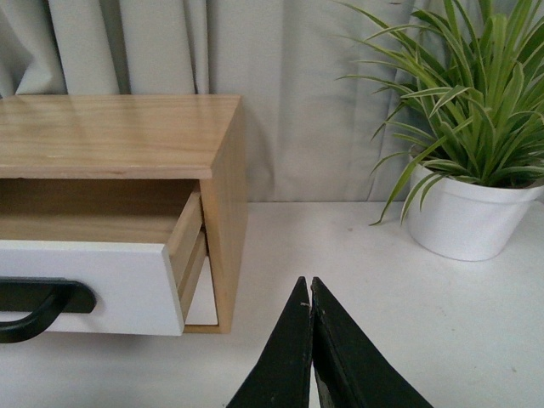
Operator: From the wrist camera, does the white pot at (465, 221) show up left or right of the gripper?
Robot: right
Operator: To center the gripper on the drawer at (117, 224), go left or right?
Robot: left
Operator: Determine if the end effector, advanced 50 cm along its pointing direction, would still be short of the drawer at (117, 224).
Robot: no
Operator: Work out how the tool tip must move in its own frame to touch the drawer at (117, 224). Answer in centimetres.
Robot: left by 17.1 cm; down by 12.3 cm; forward by 22.1 cm
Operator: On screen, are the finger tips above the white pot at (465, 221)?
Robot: no
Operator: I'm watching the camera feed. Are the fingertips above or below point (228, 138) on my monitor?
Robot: below
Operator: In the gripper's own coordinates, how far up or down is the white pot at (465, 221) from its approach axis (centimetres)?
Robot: down by 17.9 cm
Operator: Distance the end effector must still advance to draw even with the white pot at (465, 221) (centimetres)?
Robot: 31.8 cm
